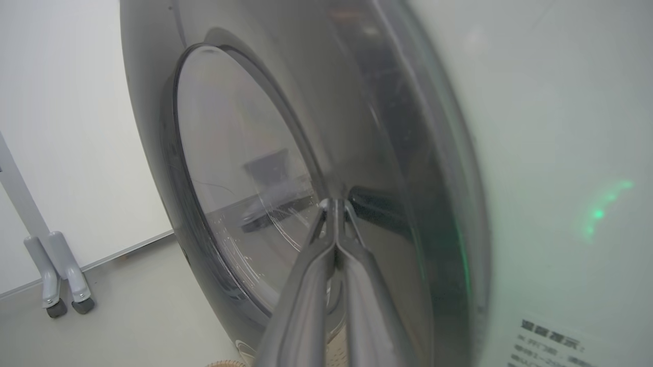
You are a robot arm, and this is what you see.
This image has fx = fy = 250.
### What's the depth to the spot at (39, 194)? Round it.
68 centimeters

